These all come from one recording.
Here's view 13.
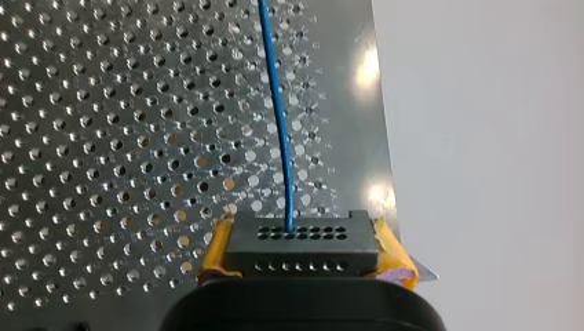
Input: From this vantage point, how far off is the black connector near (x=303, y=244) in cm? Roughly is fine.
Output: 11
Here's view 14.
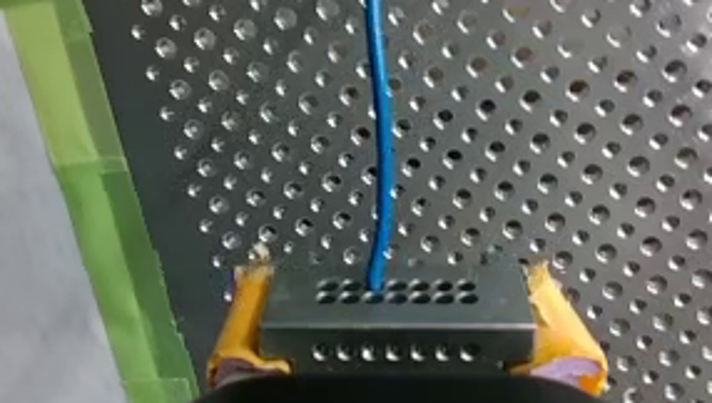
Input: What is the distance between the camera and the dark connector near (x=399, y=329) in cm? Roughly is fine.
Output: 11
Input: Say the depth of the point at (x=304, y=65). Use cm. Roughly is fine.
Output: 35
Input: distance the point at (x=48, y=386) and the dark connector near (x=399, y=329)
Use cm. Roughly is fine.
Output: 39
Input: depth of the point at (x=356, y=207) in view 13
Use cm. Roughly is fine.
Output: 33
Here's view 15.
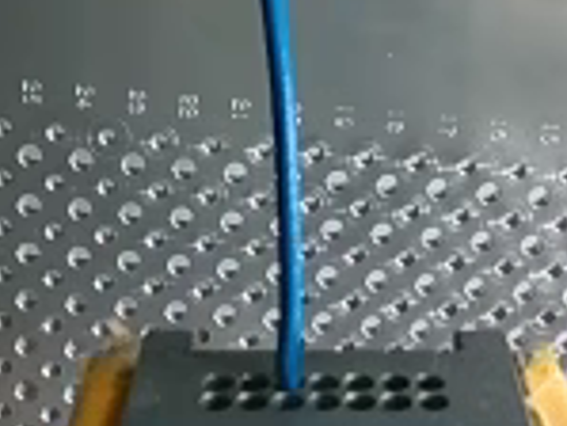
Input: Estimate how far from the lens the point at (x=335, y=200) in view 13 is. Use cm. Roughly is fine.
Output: 33
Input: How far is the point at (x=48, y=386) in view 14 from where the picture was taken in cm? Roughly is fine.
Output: 45
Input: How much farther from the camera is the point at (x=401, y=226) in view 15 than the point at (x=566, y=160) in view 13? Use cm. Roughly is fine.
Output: 8
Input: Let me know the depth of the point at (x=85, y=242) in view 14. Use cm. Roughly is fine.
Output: 40
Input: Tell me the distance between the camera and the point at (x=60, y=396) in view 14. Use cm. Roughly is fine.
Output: 45
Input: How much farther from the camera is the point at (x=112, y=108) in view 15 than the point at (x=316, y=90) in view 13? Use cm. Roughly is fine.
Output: 11
